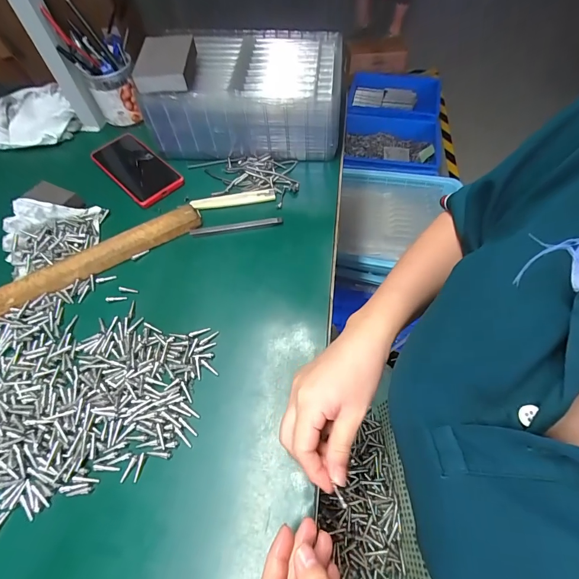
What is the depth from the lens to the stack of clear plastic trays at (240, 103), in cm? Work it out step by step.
Edge pixels: (138, 92), (341, 96)
Real size across the view: about 31.2 cm
Size in the image = sqrt((341 - 138)^2 + (96 - 92)^2) = 203 px
Focal length: about 350 px
Distance = focal length * real size / size in the image = 350 * 31.2 / 203 = 53.8 cm
